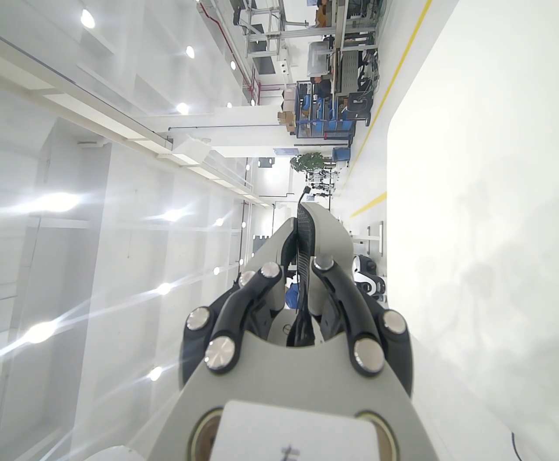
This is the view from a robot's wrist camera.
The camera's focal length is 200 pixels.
- How far away from the viewer does point (137, 115) sit? Measure in centimetres. Just the number.
= 456
- please estimate depth for point (357, 262)
Measure in centimetres. Just the number.
= 285
- Figure out whether point (115, 405) or point (415, 42) is nearer the camera.
= point (415, 42)
- how about point (77, 422), is it farther than 100 centimetres from the camera
True or false?
= True.
